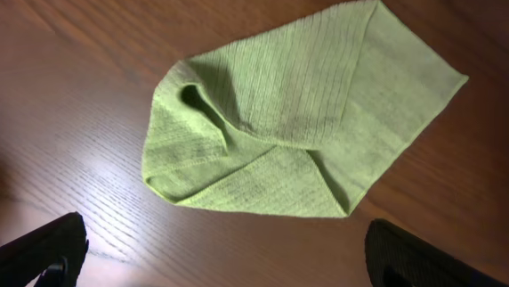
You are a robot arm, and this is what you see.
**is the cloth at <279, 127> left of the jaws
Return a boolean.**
false

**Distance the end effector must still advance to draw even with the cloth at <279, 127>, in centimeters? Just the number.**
21.3

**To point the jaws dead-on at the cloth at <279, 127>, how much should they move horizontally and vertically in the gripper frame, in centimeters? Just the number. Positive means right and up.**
[5.9, -5.1]

